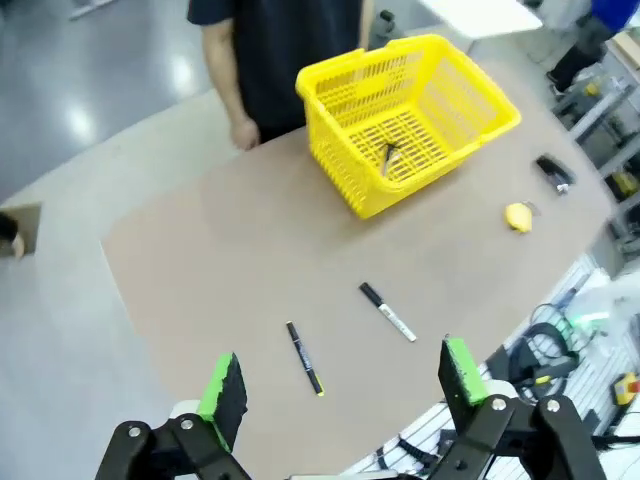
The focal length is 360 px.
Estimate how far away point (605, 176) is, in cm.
177.3
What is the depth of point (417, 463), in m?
0.64
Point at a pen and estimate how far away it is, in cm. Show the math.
Pixel: (365, 287)
Edges: (362, 283), (413, 340)
Size in pixels = √((413 - 362)² + (340 - 283)²) = 76 px
Actual size ≈ 13.7 cm
Distance from the camera = focal length × actual size / size in pixels = 360 × 13.7 / 76 = 64.9 cm
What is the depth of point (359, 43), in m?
0.77
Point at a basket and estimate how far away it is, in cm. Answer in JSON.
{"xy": [414, 97], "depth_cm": 76.2}
